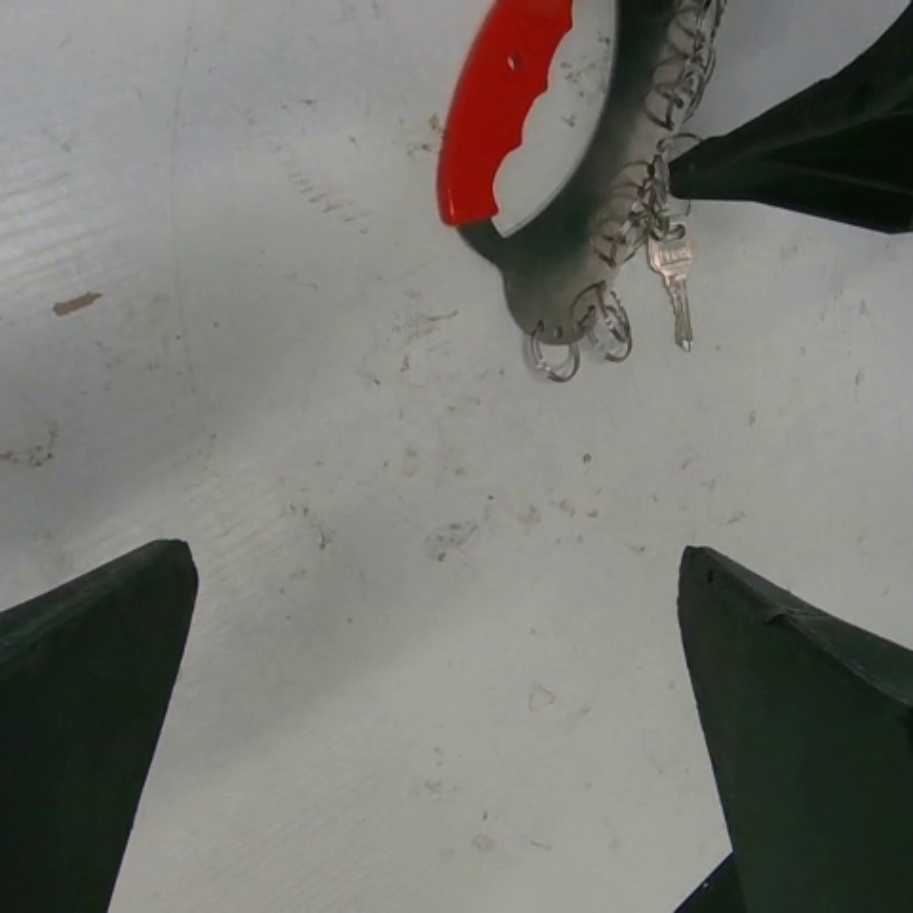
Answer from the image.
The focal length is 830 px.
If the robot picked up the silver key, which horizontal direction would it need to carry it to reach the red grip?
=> Left
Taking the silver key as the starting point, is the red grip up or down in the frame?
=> Up
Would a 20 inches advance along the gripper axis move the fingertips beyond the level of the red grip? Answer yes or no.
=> Yes
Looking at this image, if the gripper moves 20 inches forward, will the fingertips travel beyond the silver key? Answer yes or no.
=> Yes
